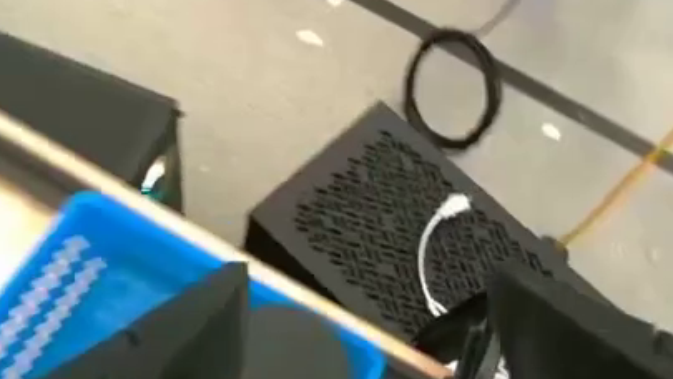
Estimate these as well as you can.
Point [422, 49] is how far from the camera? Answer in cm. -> 145.8
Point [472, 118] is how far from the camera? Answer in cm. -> 140.5
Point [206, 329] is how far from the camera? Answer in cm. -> 7.6
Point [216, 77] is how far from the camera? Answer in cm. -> 129.2
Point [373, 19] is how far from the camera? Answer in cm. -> 147.7
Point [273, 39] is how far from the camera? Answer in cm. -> 137.6
